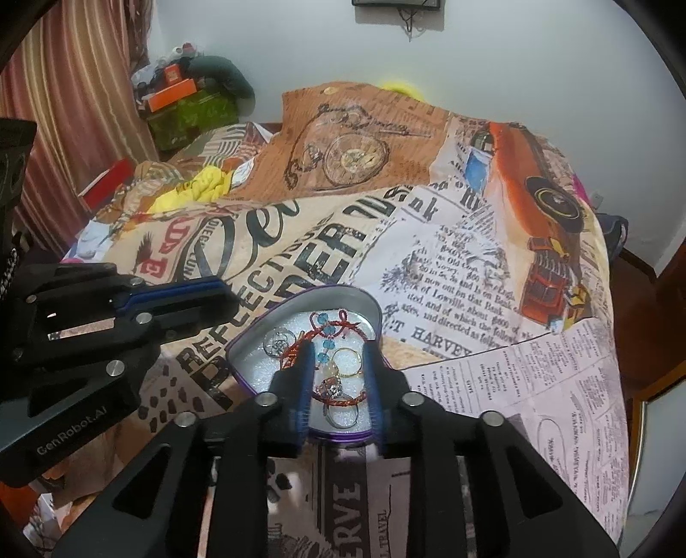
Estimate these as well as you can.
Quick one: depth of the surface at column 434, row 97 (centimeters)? 97.7
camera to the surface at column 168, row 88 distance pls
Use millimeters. 894
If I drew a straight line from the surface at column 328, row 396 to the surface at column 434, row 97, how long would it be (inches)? 53.8
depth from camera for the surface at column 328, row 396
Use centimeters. 13.5
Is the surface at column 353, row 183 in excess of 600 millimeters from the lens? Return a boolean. False
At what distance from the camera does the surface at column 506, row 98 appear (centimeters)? 80.2
